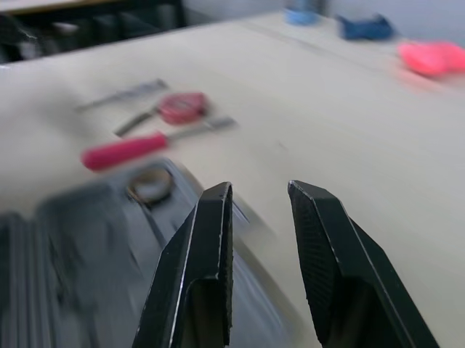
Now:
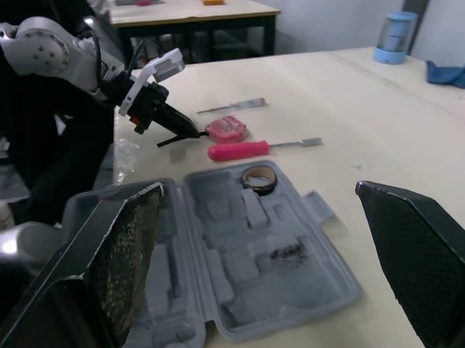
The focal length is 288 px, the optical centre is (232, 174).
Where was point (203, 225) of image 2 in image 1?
[59, 276]
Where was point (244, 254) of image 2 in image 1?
[122, 311]
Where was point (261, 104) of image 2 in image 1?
[160, 87]
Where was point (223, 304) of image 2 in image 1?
out of view
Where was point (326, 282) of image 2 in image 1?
[245, 328]
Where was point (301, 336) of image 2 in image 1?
out of view
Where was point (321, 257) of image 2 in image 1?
[236, 287]
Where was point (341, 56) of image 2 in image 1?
[252, 23]
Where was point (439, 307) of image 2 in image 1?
on the gripper
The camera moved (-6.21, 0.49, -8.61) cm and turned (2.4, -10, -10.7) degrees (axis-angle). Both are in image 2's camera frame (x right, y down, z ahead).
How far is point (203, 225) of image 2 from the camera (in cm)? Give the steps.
In image 1: (59, 276)
Lens distortion: small
Without the rotation = (59, 276) rotated by (-2.4, 10, 10.7) degrees = (104, 253)
Parallax in x = 104 - 203 = -99 px
Pixels from centre = 104 - 232 = -128 px
Depth = (focal length · move right - pixels from centre · move ahead) / parallax = (288 · (-6.21) - (-128) · (-8.61)) / (-99) = (-1788.48 - 1102.08) / (-99) = -2890.56 / (-99) = 29.2 cm
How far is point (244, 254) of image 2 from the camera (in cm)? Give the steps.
In image 1: (122, 311)
Lens distortion: small
Without the rotation = (122, 311) rotated by (-2.4, 10, 10.7) degrees = (152, 300)
Parallax in x = 152 - 244 = -92 px
Pixels from centre = 152 - 232 = -80 px
Depth = (focal length · move right - pixels from centre · move ahead) / parallax = (288 · (-6.21) - (-80) · (-8.61)) / (-92) = (-1788.48 - 688.8) / (-92) = -2477.28 / (-92) = 26.9 cm
